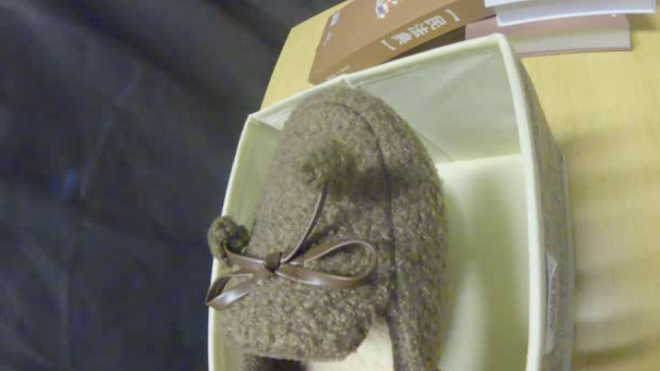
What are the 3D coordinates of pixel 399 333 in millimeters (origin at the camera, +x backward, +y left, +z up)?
(-109, -22, -57)

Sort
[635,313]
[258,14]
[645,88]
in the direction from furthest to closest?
1. [258,14]
2. [645,88]
3. [635,313]

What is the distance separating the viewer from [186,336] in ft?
2.089

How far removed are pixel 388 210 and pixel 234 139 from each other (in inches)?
29.01

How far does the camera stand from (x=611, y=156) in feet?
0.745

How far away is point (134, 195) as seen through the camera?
0.629m

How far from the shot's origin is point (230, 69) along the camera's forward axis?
79.7 cm

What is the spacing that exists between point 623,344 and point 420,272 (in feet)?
0.669

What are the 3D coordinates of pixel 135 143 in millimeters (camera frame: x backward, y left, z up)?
(-640, 396, 111)

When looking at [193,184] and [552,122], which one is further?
[193,184]

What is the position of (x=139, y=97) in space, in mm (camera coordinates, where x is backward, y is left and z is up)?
(-645, 403, 220)

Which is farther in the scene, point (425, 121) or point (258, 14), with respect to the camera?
point (258, 14)

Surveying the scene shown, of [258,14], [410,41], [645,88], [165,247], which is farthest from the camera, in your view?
[258,14]

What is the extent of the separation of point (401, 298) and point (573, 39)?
337mm

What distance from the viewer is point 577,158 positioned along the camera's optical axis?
248 millimetres

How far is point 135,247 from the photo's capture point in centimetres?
61.3

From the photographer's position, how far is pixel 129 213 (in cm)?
61.5

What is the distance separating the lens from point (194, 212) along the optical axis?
2.362ft

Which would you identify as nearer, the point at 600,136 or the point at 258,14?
the point at 600,136

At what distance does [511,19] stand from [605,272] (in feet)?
0.965

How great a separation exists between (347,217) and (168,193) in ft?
2.134

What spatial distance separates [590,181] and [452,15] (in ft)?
0.816

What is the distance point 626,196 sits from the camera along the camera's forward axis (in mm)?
208
